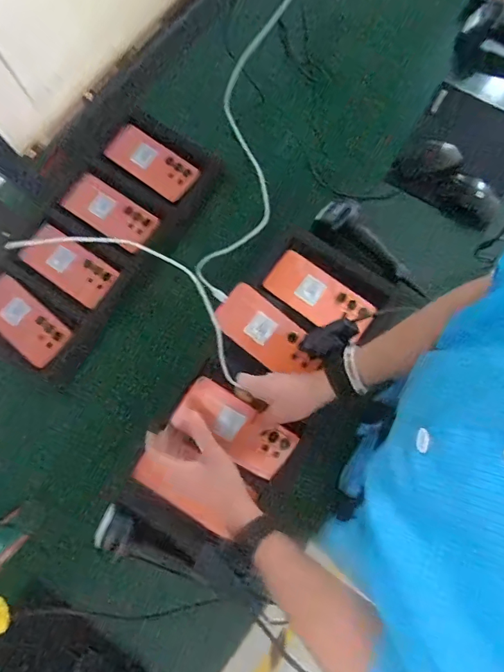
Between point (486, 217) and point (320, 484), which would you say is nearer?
point (320, 484)

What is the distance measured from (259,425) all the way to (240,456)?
5.3 cm

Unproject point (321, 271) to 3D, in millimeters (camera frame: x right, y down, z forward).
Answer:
(110, -102, 690)

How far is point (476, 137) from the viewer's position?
84.3 centimetres

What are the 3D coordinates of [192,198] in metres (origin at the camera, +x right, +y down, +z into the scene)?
(-0.098, -0.229, 0.733)

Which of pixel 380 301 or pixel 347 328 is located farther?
pixel 380 301

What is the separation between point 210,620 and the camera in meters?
0.679

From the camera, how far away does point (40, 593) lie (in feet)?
2.142

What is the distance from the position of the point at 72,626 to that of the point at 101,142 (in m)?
0.762

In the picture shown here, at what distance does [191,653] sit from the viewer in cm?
65.9

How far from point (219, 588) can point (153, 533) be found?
11.7 cm

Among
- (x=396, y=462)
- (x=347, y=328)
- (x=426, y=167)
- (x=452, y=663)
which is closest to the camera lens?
(x=452, y=663)

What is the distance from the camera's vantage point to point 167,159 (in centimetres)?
77.0

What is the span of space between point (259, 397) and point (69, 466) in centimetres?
34.7

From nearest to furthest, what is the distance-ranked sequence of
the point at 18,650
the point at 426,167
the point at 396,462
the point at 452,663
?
the point at 452,663
the point at 396,462
the point at 18,650
the point at 426,167

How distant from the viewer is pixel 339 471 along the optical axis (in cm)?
65.5

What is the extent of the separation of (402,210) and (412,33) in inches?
13.04

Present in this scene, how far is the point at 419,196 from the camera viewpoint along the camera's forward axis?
2.452 ft

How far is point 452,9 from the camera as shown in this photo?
0.773 meters

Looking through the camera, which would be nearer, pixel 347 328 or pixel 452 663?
pixel 452 663

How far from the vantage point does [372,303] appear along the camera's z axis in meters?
0.677

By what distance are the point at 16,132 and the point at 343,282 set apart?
0.512m

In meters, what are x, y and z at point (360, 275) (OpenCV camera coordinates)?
(0.171, -0.096, 0.686)
